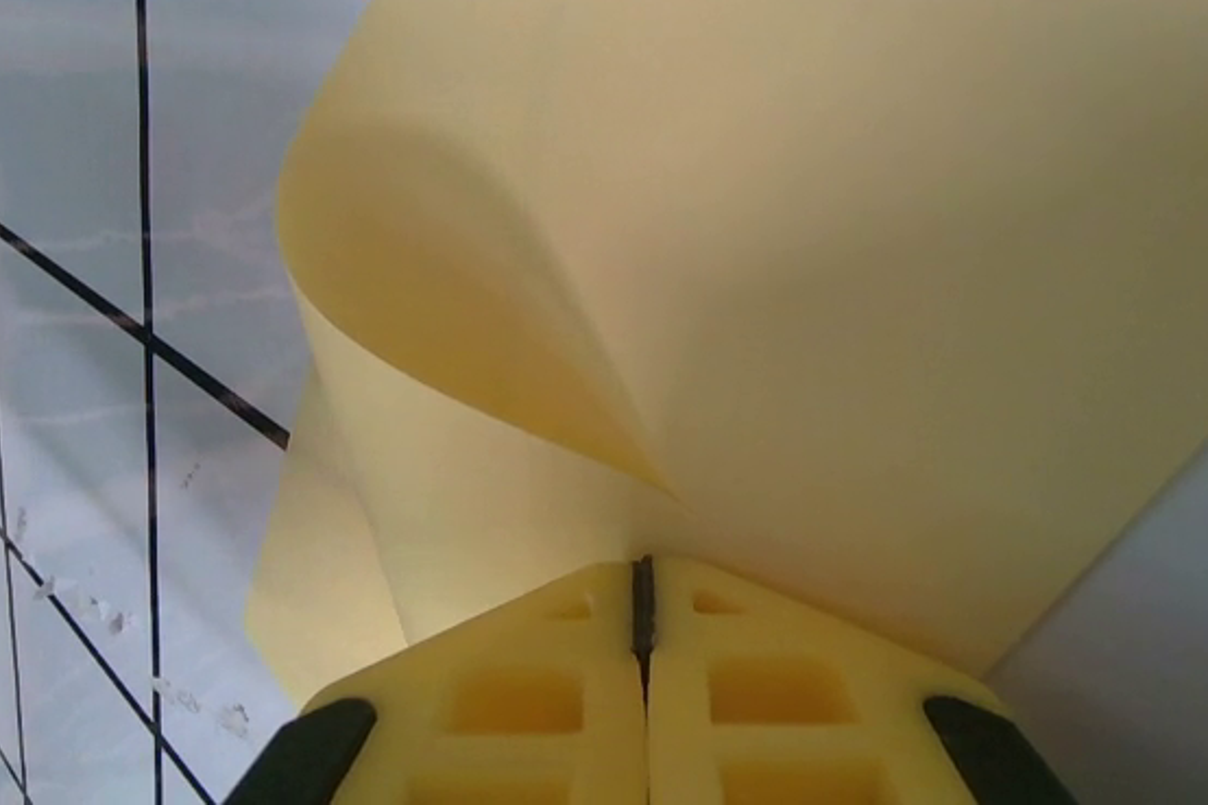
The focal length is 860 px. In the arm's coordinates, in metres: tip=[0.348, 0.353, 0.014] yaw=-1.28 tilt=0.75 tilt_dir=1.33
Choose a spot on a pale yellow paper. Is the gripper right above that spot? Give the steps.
Pale yellow paper: at (814, 140)
Where the gripper would land: (659, 600)
Gap right in the image ≈ 0.019 m
Gap up in the image ≈ 0.049 m
Image right, in the arm's axes = (cos(yaw), sin(yaw)) = (cos(-1.28), sin(-1.28)) = (0.287, -0.958)
Image up, in the arm's axes = (-sin(yaw), cos(yaw)) = (0.958, 0.287)
Move = gap right * image right + gap up * image up = 0.019 * (0.287, -0.958) + 0.049 * (0.958, 0.287) = (0.052, -0.004) m
Target = tip + move = (0.348, 0.353) + (0.052, -0.004) = (0.400, 0.349) m
Length of the move = sqrt(0.052^2 + (-0.004)^2) = 0.052 m
Lined up (within 0.02 m)? 0.052 >= 0.02, so no
